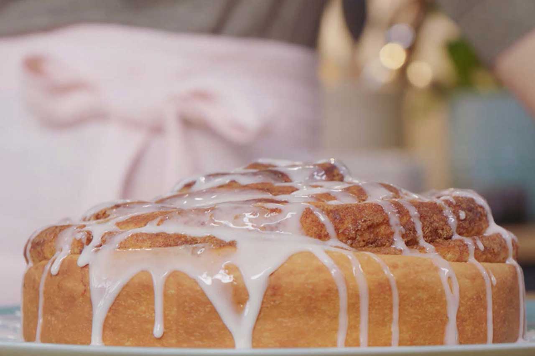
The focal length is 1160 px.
Depth of the giant cinnamon roll from the viewer?
A. 0.537 m
B. 0.296 m
A. 0.537 m
Could you work out the distance between point 143,230 and the giant cinnamon roll @ 277,264?
A. 0.123 m
B. 0.069 m
C. 0.039 m
D. 0.022 m
B. 0.069 m
How far away from the viewer does point 284,277 sit?
A. 0.167 m
B. 0.300 m
C. 0.093 m
D. 0.538 m
D. 0.538 m
